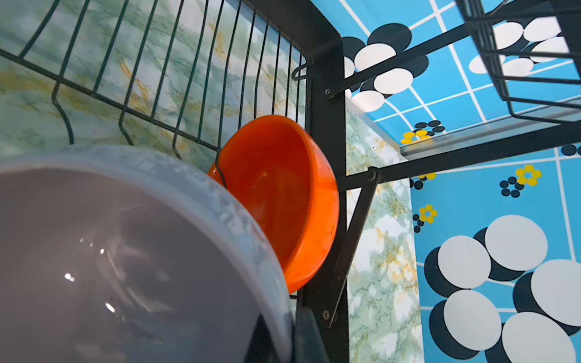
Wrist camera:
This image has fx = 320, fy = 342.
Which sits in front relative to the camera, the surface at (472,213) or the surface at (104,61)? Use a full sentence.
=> Of the two, the surface at (472,213) and the surface at (104,61), the one nearest the camera is the surface at (104,61).
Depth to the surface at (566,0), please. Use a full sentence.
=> Along the camera's viewing axis, the surface at (566,0) is 0.196 m out.
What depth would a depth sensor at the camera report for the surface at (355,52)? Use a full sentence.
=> The scene depth at the surface at (355,52) is 0.422 m.
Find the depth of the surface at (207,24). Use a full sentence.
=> Looking through the camera, the surface at (207,24) is about 0.277 m away.
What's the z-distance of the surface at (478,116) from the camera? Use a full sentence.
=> The estimated depth of the surface at (478,116) from the camera is 0.530 m.
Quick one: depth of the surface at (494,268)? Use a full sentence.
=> The surface at (494,268) is at a depth of 0.504 m.
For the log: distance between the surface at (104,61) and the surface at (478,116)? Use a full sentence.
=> Measured in 3D, the distance from the surface at (104,61) to the surface at (478,116) is 0.543 m.
